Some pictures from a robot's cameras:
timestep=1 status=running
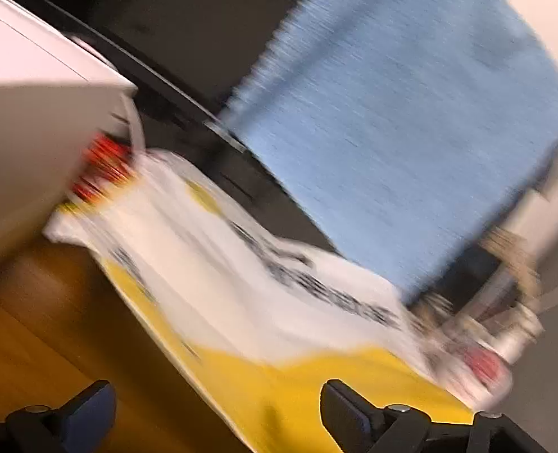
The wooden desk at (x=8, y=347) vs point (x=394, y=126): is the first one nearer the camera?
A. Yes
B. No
A
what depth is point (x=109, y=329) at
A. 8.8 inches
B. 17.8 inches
A
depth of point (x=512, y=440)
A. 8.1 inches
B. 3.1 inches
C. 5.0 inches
B
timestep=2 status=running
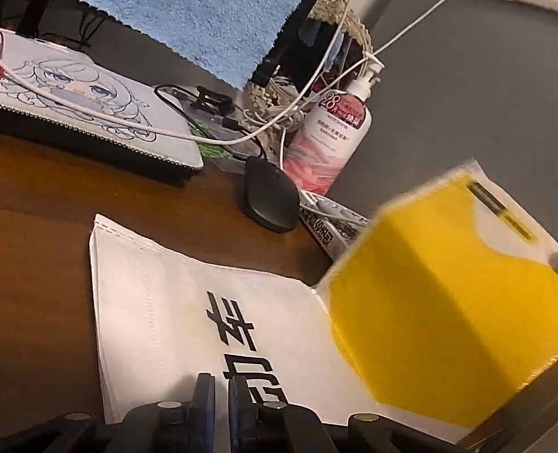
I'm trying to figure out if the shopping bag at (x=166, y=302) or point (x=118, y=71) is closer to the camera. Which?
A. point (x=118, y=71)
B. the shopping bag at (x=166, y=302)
B
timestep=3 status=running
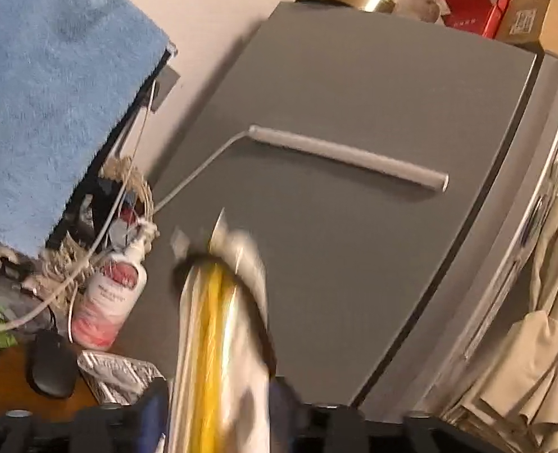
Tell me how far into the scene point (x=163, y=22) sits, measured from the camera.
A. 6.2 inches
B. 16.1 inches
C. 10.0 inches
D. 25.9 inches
D
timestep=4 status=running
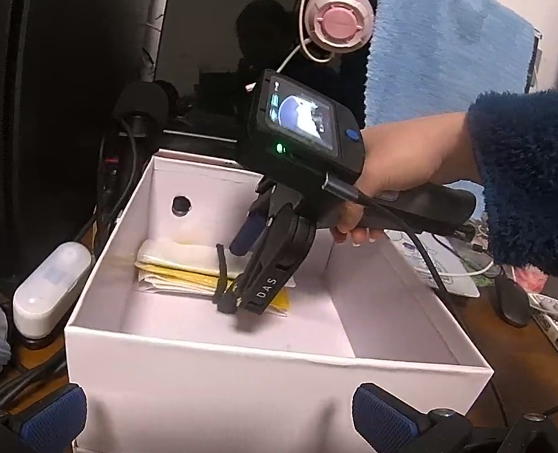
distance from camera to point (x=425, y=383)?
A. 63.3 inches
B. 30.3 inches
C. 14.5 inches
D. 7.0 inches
D
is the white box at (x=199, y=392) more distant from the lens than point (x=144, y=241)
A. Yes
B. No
B
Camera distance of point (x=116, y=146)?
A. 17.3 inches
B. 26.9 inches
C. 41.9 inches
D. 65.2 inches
A
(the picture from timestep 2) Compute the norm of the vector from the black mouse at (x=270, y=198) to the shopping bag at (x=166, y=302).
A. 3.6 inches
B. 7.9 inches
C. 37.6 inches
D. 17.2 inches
B
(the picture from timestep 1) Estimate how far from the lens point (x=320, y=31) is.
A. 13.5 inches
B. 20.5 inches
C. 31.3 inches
A
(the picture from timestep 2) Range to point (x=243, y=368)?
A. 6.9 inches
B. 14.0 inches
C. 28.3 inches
A
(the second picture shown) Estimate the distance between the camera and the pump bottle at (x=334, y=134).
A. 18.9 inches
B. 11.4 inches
A
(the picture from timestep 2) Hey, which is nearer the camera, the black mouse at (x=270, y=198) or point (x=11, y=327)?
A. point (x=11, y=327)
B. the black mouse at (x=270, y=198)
A
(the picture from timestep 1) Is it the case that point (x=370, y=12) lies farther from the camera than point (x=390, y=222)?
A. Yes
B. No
B
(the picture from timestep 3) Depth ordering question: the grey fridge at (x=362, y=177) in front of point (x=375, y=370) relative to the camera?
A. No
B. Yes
A
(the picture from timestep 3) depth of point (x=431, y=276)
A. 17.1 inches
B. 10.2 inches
A
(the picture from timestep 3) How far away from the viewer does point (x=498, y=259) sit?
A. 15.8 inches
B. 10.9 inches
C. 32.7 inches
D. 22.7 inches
A
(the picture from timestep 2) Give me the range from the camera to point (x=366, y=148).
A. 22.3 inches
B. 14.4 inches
A
